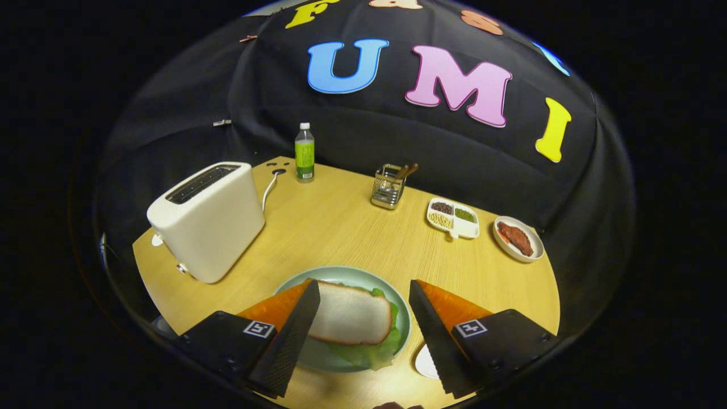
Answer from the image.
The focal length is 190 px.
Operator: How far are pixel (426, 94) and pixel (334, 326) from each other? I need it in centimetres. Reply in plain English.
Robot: The 3D distance between pixel (426, 94) and pixel (334, 326) comes to 72.0 centimetres.
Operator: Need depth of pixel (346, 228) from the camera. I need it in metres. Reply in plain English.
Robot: The depth of pixel (346, 228) is 0.422 metres.
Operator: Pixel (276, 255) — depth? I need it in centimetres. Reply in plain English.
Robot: In camera coordinates, pixel (276, 255) has a depth of 31.6 centimetres.
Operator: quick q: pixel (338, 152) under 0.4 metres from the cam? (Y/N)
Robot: N
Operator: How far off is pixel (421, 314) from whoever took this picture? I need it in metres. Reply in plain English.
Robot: From the viewpoint of this photo, pixel (421, 314) is 0.106 metres away.
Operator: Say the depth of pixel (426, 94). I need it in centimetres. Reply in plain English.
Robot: Looking through the camera, pixel (426, 94) is about 47.8 centimetres away.
